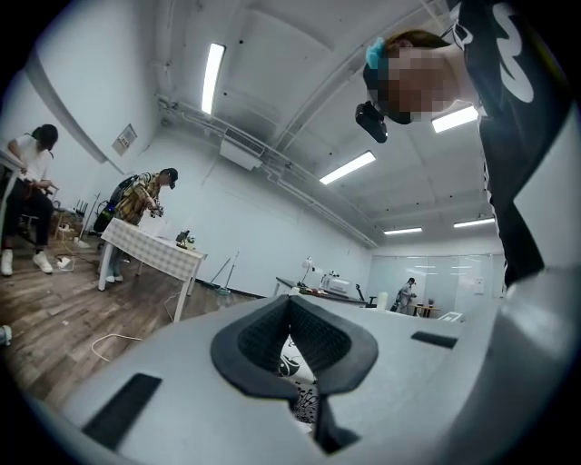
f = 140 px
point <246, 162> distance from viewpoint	9.5 ft.
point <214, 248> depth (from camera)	9.2 ft.
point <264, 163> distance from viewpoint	9.8 ft.
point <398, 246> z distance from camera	14.8 ft.
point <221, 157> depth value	9.9 ft.
